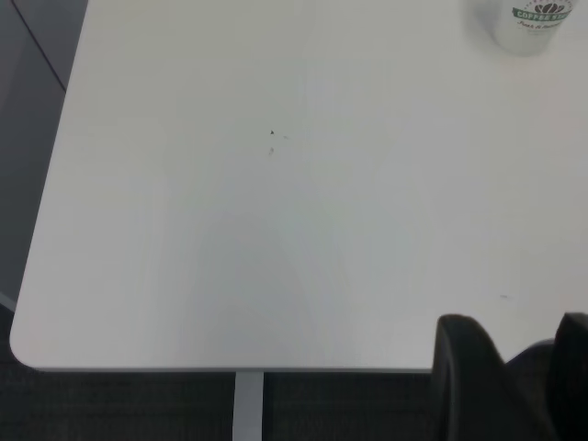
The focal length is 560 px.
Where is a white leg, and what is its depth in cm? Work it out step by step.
Location: (248, 409)
Edge pixels: (233, 406), (262, 407)
Apparent size = √((262 - 233)² + (407 - 406)²) = 29 px
True size ≈ 6.2 cm
Distance from the camera = focal length × true size / apparent size = 560 × 6.2 / 29 = 119.7 cm
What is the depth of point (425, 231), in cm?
51.2
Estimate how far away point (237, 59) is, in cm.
60.4
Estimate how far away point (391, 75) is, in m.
0.590
